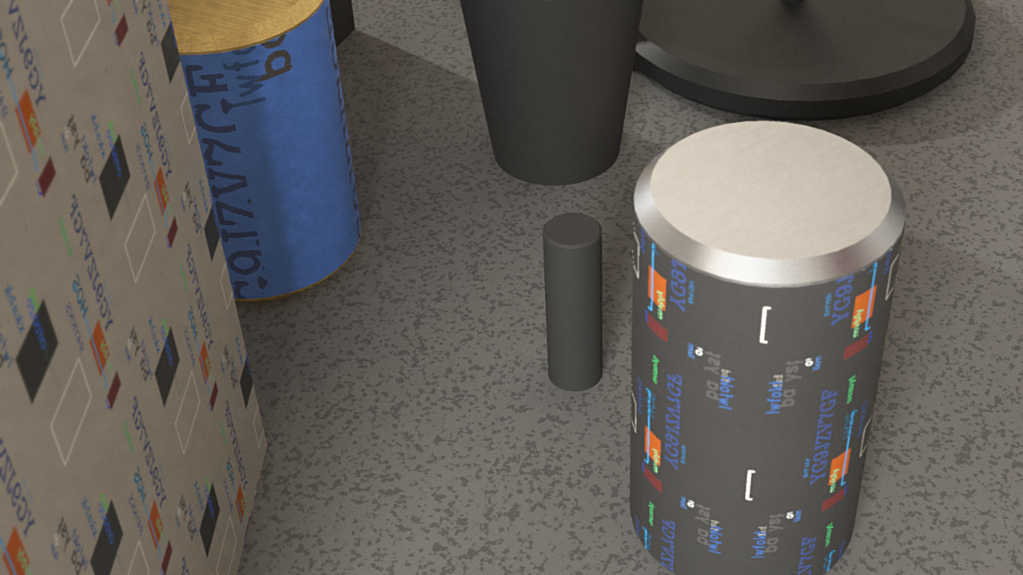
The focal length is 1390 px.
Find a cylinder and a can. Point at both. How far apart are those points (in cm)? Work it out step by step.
Cylinder: pixel (573, 300), depth ≈ 43.6 cm
Can: pixel (757, 345), depth ≈ 33.0 cm
Offset in the image plane ≈ 4.0 cm
Depth offset = 43.6 − 33.0 = 10.6 cm
Straight-line distance = √(offset in the image plane² + depth offset²) = √(4.0² + 10.6²) = 11.3 cm
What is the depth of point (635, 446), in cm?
38.8
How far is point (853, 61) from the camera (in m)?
0.582
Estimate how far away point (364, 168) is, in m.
0.570
